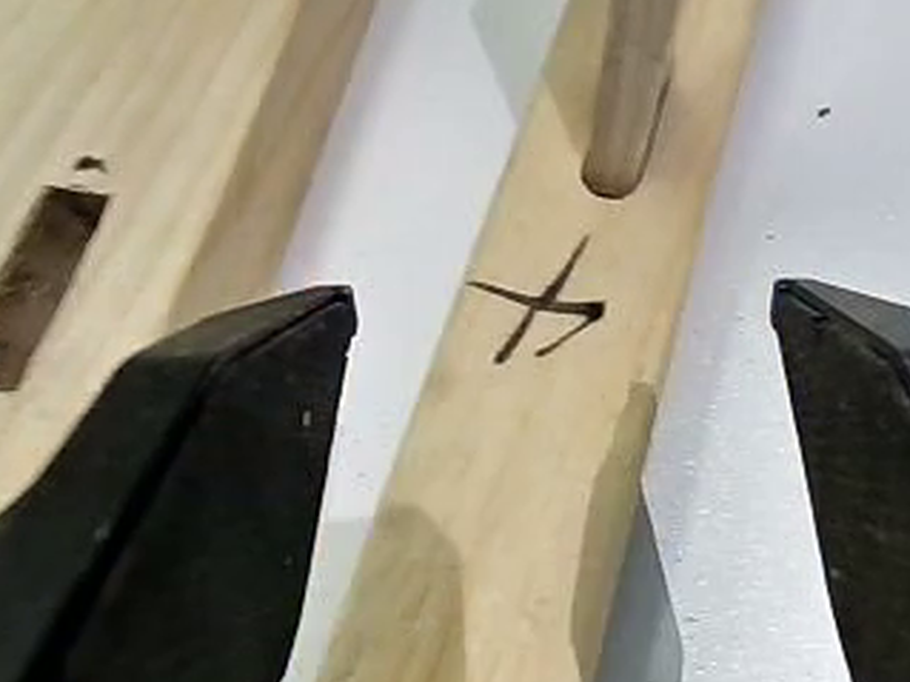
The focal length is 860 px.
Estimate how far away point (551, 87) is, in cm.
15.7
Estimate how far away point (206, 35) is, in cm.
16.8
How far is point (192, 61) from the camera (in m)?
0.165
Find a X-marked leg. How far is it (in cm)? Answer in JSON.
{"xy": [537, 475], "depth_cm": 12.5}
